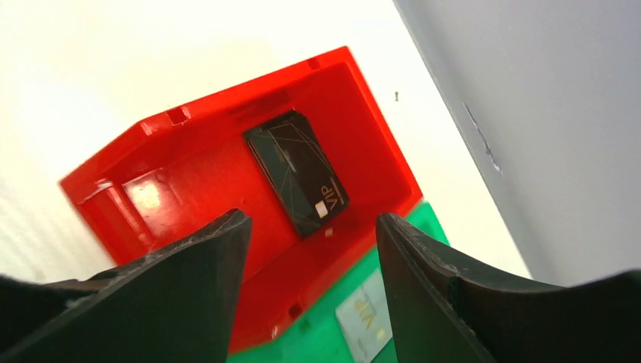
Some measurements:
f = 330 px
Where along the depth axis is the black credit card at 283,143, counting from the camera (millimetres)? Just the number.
259
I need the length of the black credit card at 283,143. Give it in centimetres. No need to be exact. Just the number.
9
